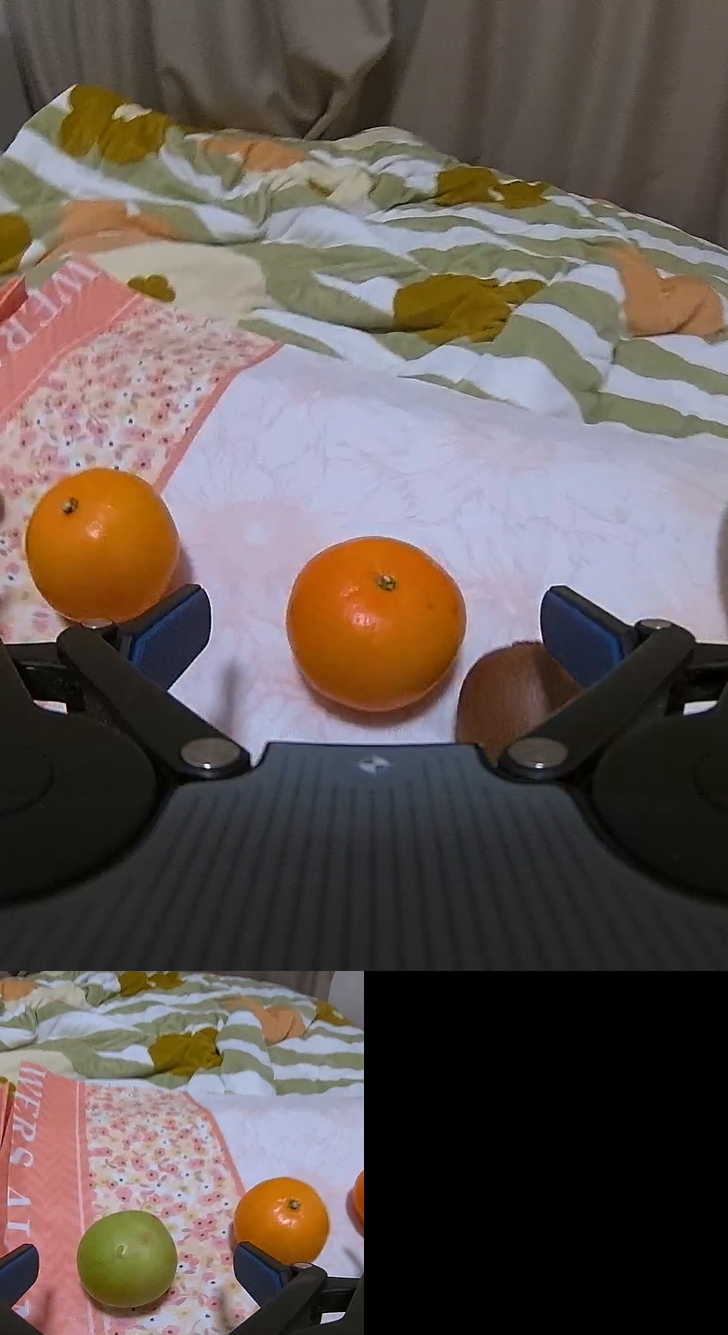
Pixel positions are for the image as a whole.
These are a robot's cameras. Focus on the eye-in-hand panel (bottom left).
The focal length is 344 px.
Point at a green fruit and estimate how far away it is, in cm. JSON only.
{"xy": [127, 1258], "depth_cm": 15.7}
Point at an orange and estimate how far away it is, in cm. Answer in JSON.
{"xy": [282, 1220], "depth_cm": 17.2}
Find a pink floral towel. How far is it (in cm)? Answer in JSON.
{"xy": [137, 1143], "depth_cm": 26.2}
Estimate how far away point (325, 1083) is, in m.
0.680
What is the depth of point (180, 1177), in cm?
24.4
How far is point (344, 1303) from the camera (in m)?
0.086
